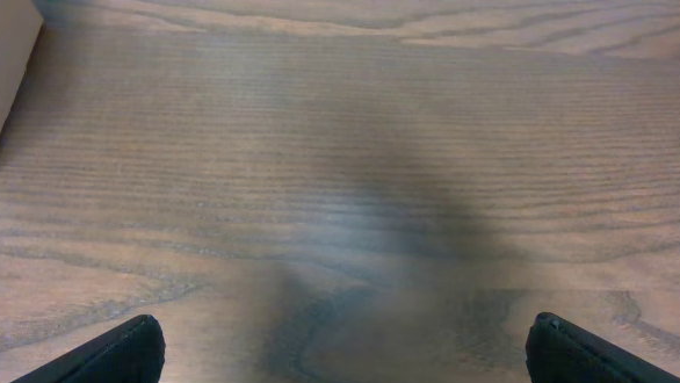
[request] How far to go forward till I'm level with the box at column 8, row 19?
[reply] 17.3 centimetres in the pointing direction.
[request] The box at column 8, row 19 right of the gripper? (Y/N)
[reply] N
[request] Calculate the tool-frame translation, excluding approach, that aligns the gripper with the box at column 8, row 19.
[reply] Move 19.7 centimetres to the left and 8.1 centimetres up.
